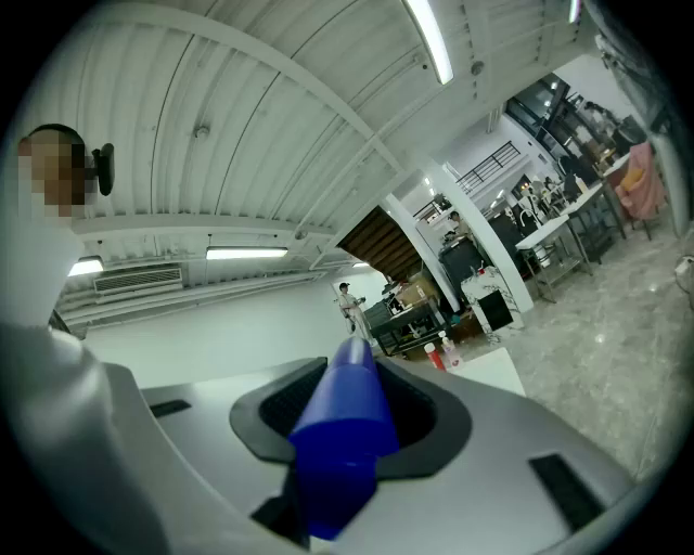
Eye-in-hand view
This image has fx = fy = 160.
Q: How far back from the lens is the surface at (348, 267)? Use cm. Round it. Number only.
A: 562
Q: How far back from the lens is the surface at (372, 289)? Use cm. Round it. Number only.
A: 604
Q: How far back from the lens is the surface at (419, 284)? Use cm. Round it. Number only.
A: 232
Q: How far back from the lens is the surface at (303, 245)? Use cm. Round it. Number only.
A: 323
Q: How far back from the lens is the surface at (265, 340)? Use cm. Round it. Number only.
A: 269
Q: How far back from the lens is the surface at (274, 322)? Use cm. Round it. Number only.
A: 303
